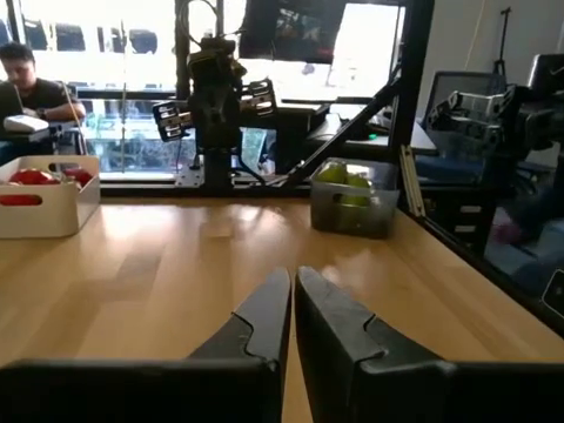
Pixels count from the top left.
**Question:** Estimate the camera's range to pixel x=289, y=242.
1) 23.0 in 2) 57.9 in 3) 36.5 in 4) 91.9 in
**Answer:** 1

**Question:** Need to know if pixel x=79, y=60 is further from the camera than pixel x=436, y=283.
1) No 2) Yes
**Answer:** 2

**Question:** Tell me how far into the scene pixel x=286, y=61 sits, measured from the camera.
1) 48.1 in 2) 98.0 in
**Answer:** 1

**Question:** Guess how far pixel x=66, y=249 is from the lens.
1) 42.6 in 2) 20.4 in
**Answer:** 2

**Question:** what depth is pixel x=8, y=149 at
1) 45.6 in 2) 90.2 in
**Answer:** 2

**Question:** Pixel x=66, y=249 and pixel x=79, y=60: distance?
1) 81.2 in 2) 206.9 in 3) 330.3 in 4) 129.6 in
**Answer:** 4

**Question:** At what distance from the camera does pixel x=447, y=221 appear?
1) 21.7 in 2) 33.6 in
**Answer:** 2

**Question:** What's the straight distance from pixel x=289, y=242 over to pixel x=447, y=221?
1) 28.1 in 2) 17.5 in 3) 45.3 in
**Answer:** 2

